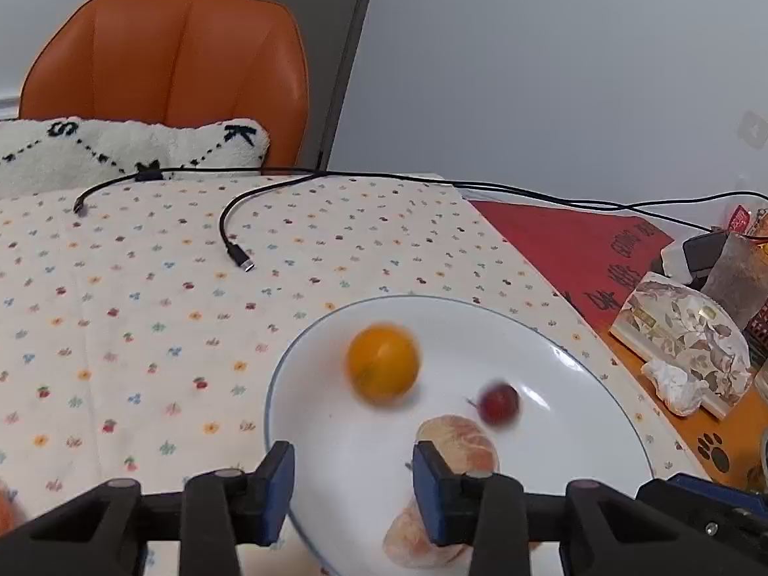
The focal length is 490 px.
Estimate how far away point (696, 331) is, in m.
0.342
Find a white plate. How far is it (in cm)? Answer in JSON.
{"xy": [570, 430], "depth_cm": 26.6}
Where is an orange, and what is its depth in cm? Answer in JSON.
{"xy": [384, 356], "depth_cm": 24.3}
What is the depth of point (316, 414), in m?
0.233
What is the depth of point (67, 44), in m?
0.569
